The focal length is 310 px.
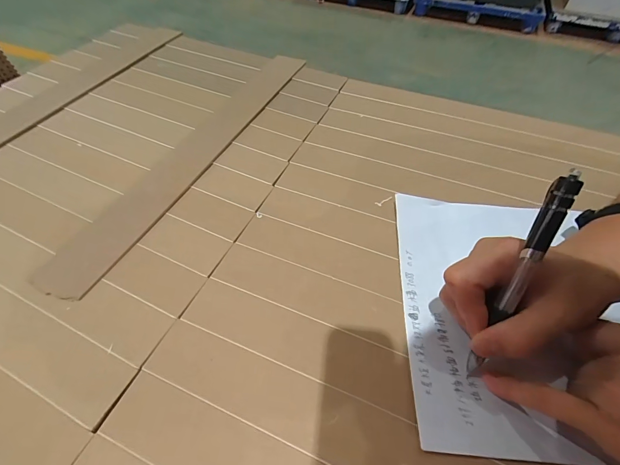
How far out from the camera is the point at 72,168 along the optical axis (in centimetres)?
34.1

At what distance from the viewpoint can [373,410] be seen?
0.206m

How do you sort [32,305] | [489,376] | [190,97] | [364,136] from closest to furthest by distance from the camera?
[489,376]
[32,305]
[364,136]
[190,97]

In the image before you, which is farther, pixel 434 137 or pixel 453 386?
pixel 434 137

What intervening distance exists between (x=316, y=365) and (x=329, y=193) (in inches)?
6.67

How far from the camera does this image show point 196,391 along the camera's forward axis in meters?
0.211

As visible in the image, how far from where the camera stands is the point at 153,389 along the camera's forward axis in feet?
0.691

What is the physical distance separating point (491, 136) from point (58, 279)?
0.470 m

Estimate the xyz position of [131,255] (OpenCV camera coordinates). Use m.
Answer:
(-0.156, 0.020, 0.275)

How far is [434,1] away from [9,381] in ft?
9.570

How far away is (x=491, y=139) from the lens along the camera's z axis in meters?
0.376

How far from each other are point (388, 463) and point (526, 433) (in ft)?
0.298

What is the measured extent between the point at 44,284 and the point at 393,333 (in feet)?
0.922

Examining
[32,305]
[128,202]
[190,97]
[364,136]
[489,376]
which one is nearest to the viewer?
[489,376]

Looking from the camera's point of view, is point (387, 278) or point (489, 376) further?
point (387, 278)

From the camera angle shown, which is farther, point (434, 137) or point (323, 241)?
point (434, 137)

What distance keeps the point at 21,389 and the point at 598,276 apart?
38.0cm

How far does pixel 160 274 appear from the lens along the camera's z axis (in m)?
0.265

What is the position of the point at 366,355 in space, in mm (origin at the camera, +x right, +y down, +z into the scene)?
(41, 89, 227)

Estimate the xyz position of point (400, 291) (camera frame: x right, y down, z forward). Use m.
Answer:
(0.075, 0.048, 0.259)

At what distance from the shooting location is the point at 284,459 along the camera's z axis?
0.188 meters

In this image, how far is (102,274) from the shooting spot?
0.262 m

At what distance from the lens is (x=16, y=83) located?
1.432ft
